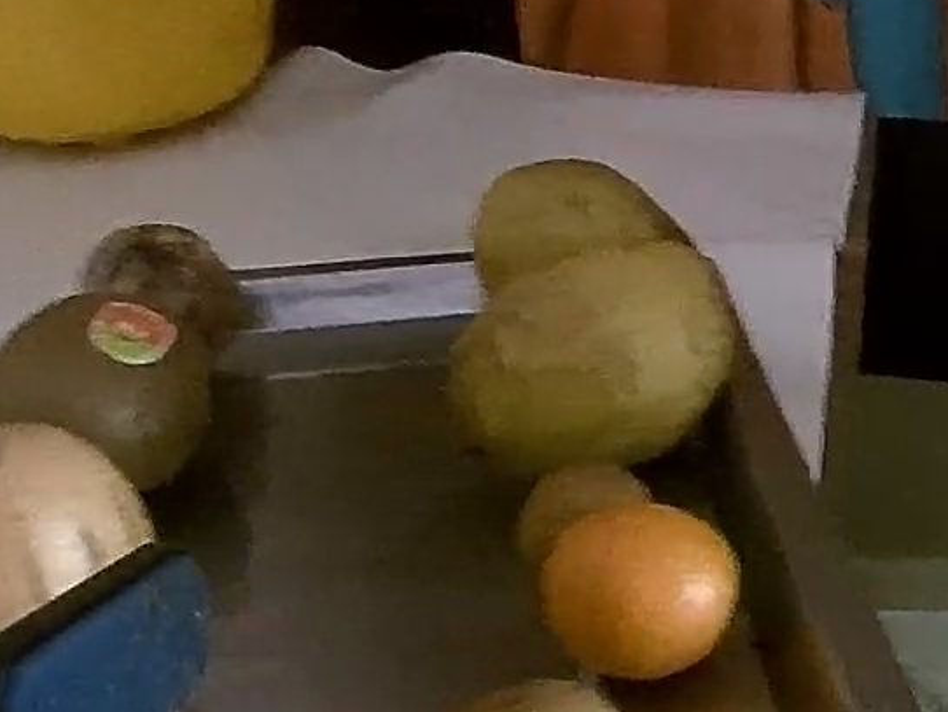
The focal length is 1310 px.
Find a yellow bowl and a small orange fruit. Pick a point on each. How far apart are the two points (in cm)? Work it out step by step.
Yellow bowl: at (93, 35), depth: about 55.2 cm
Small orange fruit: at (637, 586), depth: about 22.7 cm
Gap in the image plane: about 28.9 cm
Depth gap = 55.2 - 22.7 = 32.5 cm
Straight-line distance = sqrt(gap in the image plane^2 + depth gap^2) = sqrt(28.9^2 + 32.5^2) = 43.5 cm
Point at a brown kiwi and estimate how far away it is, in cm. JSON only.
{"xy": [104, 366], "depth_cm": 28.8}
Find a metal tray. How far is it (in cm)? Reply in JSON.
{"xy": [375, 595], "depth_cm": 26.8}
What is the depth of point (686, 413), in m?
0.298
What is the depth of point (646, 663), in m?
0.226
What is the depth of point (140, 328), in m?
0.300
